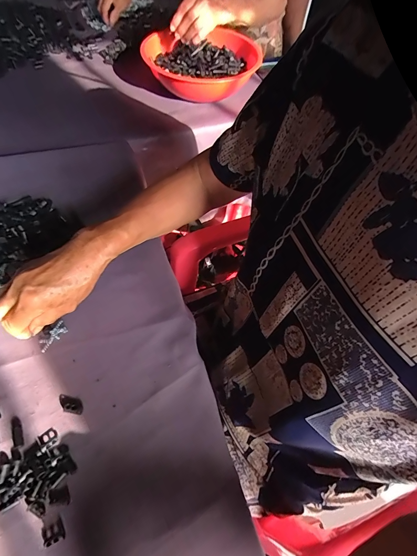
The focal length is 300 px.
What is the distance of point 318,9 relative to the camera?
31.76 inches

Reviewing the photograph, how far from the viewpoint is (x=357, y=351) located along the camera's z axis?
0.676ft

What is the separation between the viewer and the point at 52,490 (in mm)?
273

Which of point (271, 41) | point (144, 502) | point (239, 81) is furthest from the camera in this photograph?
point (271, 41)

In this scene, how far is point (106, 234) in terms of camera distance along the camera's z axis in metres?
0.340

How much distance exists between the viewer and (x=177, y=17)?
604 mm

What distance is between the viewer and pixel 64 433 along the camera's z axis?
300mm

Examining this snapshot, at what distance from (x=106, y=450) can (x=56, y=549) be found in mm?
79

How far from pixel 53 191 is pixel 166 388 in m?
0.362

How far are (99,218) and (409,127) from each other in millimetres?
413

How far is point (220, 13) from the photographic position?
0.644 meters

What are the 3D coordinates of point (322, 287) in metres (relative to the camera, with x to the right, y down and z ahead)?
(0.086, 0.007, 0.227)

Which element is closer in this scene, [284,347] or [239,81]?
[284,347]

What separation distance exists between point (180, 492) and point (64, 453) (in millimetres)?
117

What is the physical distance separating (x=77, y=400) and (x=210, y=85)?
0.598m

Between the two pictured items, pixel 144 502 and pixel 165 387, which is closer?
pixel 144 502

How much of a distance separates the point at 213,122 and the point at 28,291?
522 millimetres

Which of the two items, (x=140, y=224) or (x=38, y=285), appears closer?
(x=38, y=285)

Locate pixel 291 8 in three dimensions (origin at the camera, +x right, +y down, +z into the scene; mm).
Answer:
(242, -782, 870)

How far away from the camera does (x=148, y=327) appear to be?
368mm

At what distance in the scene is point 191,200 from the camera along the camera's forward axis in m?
0.402

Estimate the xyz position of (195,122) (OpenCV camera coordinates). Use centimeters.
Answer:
(-2.8, -32.9, 63.2)

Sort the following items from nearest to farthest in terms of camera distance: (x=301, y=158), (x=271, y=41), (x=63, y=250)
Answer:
(x=301, y=158) → (x=63, y=250) → (x=271, y=41)
